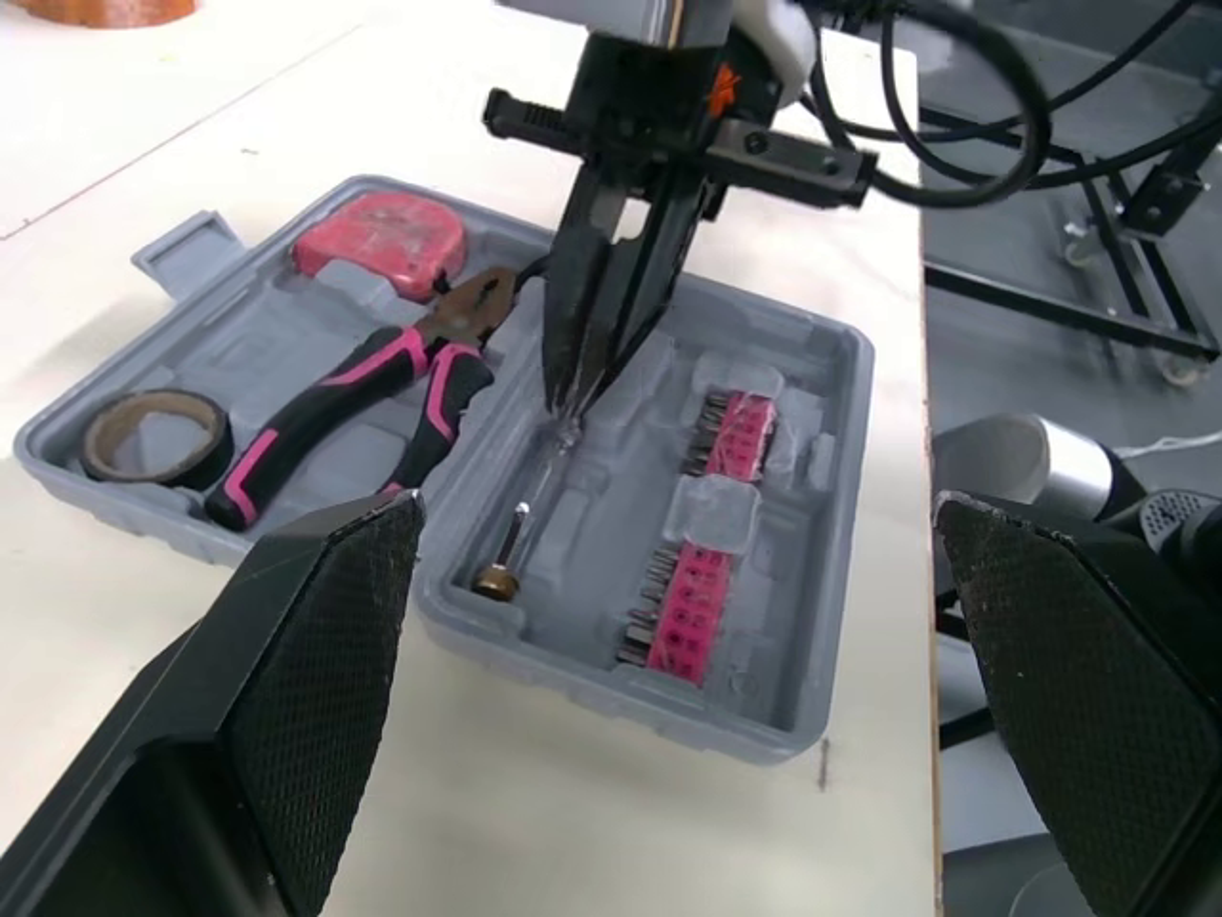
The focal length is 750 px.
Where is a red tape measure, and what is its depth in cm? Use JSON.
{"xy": [379, 241], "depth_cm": 31.6}
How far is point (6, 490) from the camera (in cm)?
22.1
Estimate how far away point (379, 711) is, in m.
0.083
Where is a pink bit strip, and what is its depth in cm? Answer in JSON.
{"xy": [690, 616], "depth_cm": 21.6}
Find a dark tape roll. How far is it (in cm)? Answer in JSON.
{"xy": [155, 436], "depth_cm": 23.4}
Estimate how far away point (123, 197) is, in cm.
33.9
